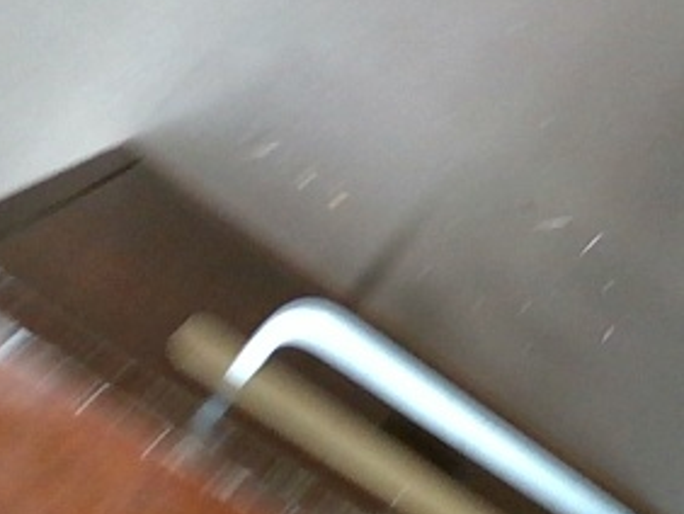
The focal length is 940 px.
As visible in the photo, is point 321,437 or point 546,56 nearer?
point 321,437

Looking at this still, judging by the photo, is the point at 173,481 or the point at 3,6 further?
the point at 3,6

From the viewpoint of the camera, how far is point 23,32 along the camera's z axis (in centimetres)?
44.6

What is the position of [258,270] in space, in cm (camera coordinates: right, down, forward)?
(-3.5, 0.6, 42.6)

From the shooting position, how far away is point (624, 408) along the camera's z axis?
0.470m

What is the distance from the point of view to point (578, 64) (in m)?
0.430

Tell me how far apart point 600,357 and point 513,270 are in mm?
65

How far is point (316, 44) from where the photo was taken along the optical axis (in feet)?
1.434

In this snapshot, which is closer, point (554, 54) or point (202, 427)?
point (202, 427)

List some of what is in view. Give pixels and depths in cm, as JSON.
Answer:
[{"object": "thin pale strip", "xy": [403, 471], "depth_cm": 30.6}]

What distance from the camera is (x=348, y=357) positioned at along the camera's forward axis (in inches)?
11.77

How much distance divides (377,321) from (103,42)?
18.2cm

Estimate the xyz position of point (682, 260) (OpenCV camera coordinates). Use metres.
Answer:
(0.169, 0.002, 0.450)

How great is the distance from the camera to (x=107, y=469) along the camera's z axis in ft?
0.864

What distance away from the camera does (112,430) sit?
0.853ft

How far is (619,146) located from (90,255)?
0.822 feet

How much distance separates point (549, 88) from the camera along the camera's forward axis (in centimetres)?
43.4

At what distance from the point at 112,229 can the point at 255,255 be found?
9.9 cm
